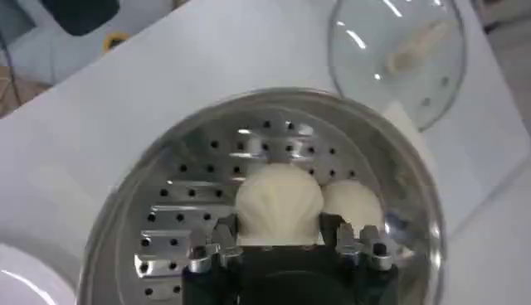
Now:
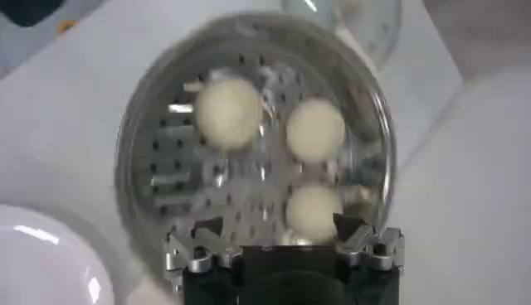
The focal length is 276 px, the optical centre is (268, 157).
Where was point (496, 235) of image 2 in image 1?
out of view
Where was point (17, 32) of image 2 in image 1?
[71, 42]
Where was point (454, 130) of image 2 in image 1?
[516, 211]
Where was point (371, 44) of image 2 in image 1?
[424, 100]
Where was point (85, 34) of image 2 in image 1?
[112, 66]
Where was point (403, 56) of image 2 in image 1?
[462, 117]
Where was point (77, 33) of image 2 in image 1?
[104, 65]
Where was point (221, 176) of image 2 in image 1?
hidden
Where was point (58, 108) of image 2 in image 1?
[71, 141]
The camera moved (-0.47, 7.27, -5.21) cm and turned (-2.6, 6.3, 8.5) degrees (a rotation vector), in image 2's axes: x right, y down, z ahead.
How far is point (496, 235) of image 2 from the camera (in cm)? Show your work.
Same point in image 1: out of view, so can't triangulate
Depth by eye: about 59.5 cm
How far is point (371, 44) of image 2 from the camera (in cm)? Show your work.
Same point in image 1: (424, 100)
Lens distortion: small
With the camera's turn undone = (424, 100) rotated by (2.6, -6.3, -8.5) degrees = (377, 71)
Disparity in y = 71 - 44 = 27 px
Pixels from centre = 71 - 157 = -86 px
Depth = (focal length * move down - pixels from centre * move ahead) / disparity = (276 * 7.27 - (-86) * (-5.21)) / 27 = (2006.52 - 448.06) / 27 = 1558.46 / 27 = 57.7 cm
